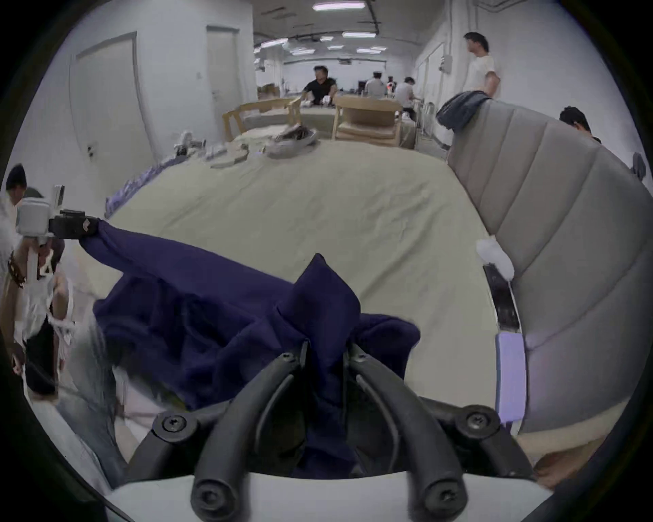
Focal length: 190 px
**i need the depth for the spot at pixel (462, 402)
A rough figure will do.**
18 centimeters.

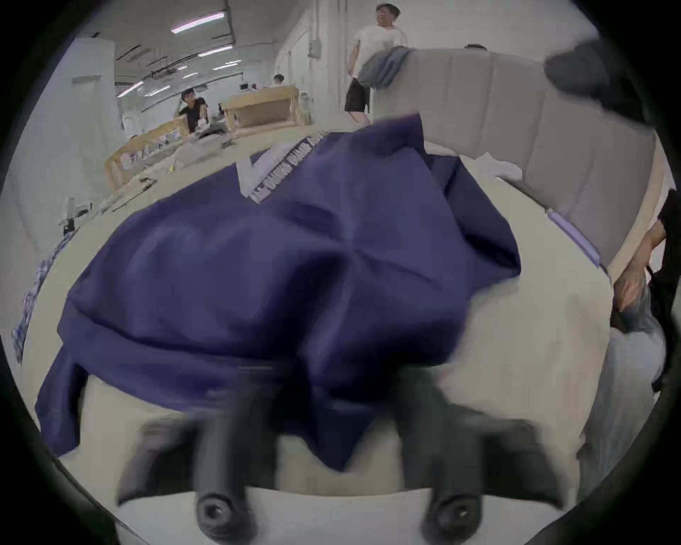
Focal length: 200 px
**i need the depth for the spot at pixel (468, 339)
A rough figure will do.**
12 centimeters.

